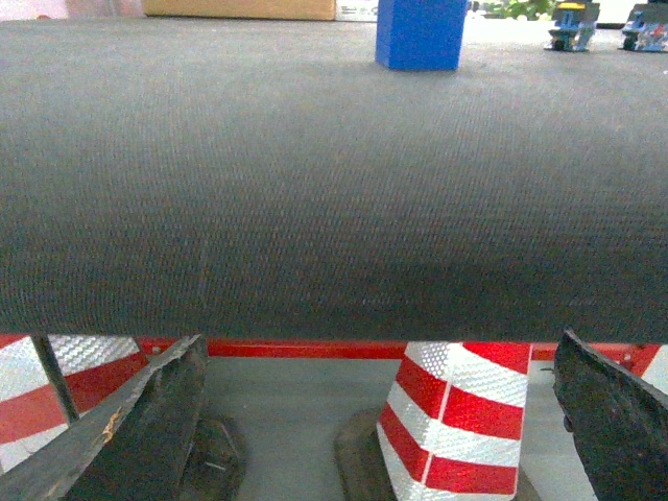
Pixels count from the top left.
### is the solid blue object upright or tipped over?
standing upright

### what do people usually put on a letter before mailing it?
a postage stamp

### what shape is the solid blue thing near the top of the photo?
it looks like a rectangular block with straight edges.

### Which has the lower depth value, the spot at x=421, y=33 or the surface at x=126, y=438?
the surface at x=126, y=438

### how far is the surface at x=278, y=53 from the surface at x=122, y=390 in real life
30.3 centimeters

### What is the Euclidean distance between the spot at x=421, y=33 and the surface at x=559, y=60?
16.5 centimeters

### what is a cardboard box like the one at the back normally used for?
it's normally used for packing, storing or shipping things.

